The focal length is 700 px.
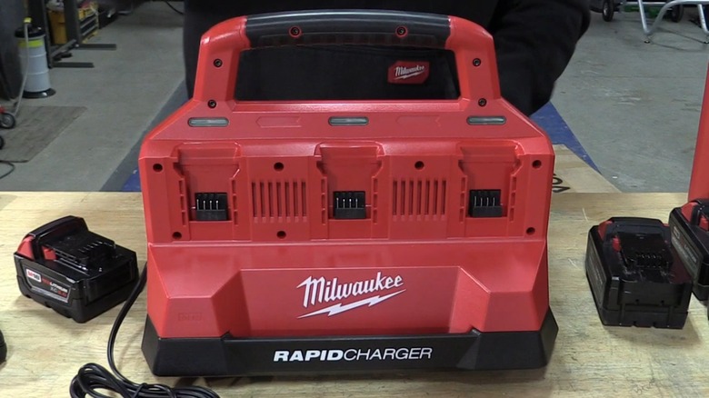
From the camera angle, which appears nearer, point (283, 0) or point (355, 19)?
point (355, 19)

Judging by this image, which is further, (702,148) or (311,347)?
(702,148)

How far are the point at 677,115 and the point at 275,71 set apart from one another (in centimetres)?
305

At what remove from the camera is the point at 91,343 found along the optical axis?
730mm

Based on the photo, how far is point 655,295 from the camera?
729mm

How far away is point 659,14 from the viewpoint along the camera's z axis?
4723mm

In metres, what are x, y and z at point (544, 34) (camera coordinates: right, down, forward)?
(0.30, -0.26, 1.10)

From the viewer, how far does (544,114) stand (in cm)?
314

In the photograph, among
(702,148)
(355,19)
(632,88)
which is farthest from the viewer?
(632,88)

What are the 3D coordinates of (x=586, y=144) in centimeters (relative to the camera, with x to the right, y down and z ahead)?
(105, -25, 316)

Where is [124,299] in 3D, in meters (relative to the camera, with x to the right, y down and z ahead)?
(-0.26, 0.11, 0.80)

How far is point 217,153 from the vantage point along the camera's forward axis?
2.10ft

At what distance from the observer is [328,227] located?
2.18 ft

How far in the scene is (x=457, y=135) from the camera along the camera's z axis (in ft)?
2.14

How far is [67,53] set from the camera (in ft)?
13.7

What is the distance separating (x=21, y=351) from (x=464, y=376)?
1.48ft

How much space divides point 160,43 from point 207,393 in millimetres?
4308

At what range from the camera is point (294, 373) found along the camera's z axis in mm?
674

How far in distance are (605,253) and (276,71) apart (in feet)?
1.77

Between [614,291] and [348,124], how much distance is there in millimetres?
337

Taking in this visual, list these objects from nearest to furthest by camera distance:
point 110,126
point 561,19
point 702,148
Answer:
point 702,148 → point 561,19 → point 110,126

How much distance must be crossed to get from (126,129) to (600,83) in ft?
8.41

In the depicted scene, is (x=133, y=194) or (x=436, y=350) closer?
(x=436, y=350)
